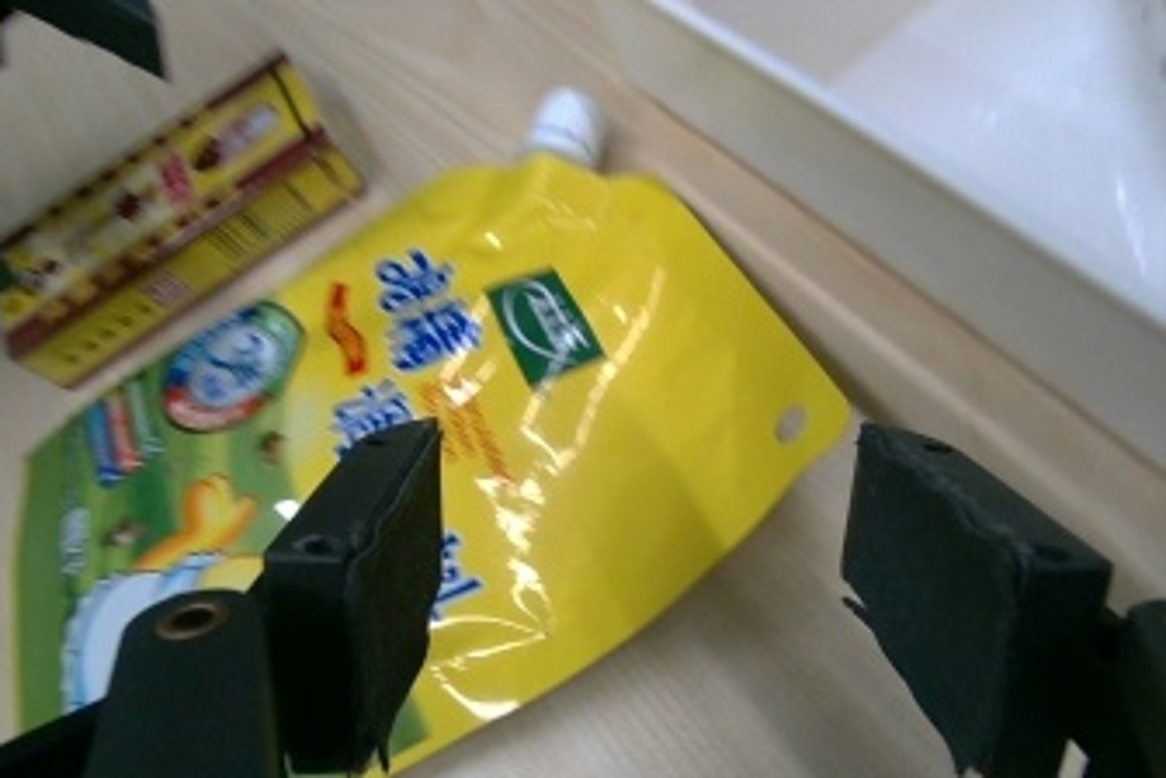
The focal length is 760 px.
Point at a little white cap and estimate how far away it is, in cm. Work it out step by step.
Position in the image: (570, 126)
Opposite edges: (540, 118), (605, 133)
Apparent size = sqrt((605 - 540)^2 + (133 - 118)^2) = 67 px
True size: about 1.8 cm
Distance from the camera = focal length * true size / apparent size = 760 * 1.8 / 67 = 20.4 cm
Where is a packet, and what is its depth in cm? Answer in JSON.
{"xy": [539, 314], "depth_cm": 18.1}
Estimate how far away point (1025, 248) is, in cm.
11.8
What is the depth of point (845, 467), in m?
0.159
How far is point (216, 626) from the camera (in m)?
0.064
